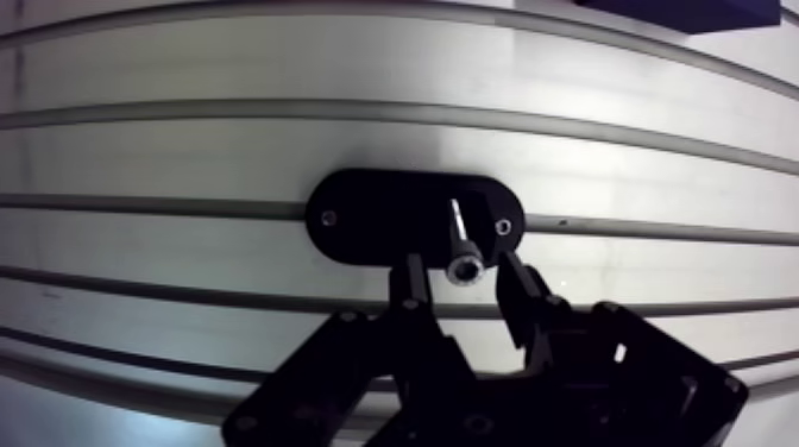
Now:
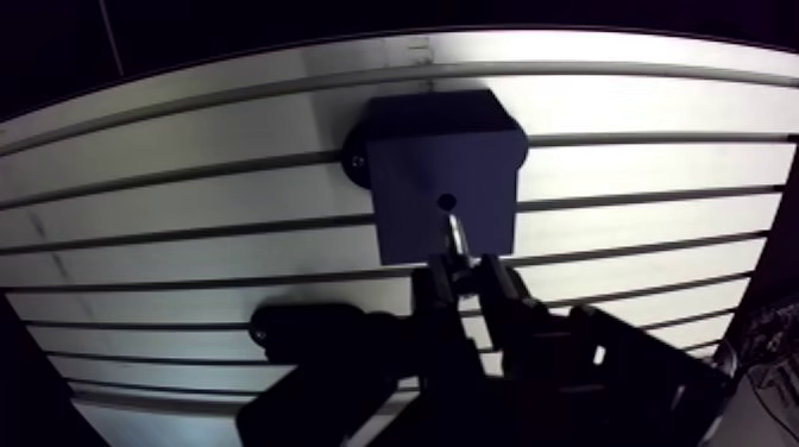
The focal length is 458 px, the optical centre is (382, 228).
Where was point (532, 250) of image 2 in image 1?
[726, 134]
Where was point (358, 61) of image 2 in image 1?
out of view
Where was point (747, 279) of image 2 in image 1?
out of view
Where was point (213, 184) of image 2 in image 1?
out of view
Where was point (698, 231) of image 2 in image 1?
out of view
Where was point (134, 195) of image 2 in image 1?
out of view
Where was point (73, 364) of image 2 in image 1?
out of view
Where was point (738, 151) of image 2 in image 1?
out of view
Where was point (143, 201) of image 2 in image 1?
out of view
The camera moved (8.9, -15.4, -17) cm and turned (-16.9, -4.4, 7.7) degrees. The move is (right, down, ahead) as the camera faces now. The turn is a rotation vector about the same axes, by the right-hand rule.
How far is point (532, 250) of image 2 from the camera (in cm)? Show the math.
Same point in image 1: (726, 134)
Lens distortion: too large to triangulate
Estimated depth ≈ 33.2 cm
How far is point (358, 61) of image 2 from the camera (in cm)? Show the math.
Same point in image 1: out of view, so can't triangulate
Estimated depth ≈ 25.6 cm
